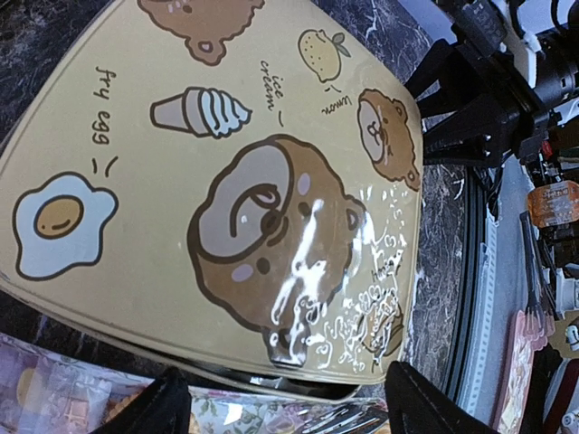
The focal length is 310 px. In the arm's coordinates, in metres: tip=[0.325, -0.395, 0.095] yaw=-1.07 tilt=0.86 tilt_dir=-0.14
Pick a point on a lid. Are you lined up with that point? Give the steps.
Lid: pixel (212, 167)
Where the gripper would land if it went straight down: (268, 374)
Error right in the picture ≈ -0.023 m
Error up in the picture ≈ 0.075 m
Picture right, in the arm's axes = (cos(yaw), sin(yaw)) = (cos(-1.07), sin(-1.07)) = (0.480, -0.877)
Picture up, in the arm's axes = (-sin(yaw), cos(yaw)) = (0.877, 0.480)
Move = error right × picture right + error up × picture up = -0.023 × (0.480, -0.877) + 0.075 × (0.877, 0.480) = (0.055, 0.056) m
Goal = tip + move = (0.325, -0.395) + (0.055, 0.056) = (0.380, -0.339) m
Distance to move = √(0.055² + 0.056²) = 0.078 m
Lined up (within 0.02 m)? 0.078 ≥ 0.02, so no
